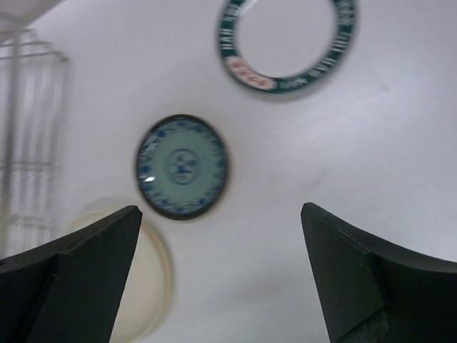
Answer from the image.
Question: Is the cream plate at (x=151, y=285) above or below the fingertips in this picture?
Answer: Below

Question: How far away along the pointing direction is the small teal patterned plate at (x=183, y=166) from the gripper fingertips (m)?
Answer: About 0.192 meters

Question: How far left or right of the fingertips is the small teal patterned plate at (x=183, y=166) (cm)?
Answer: Left: 6.2 centimeters

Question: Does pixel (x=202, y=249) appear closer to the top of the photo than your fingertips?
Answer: No

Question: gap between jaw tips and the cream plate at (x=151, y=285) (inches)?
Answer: About 13.2 inches

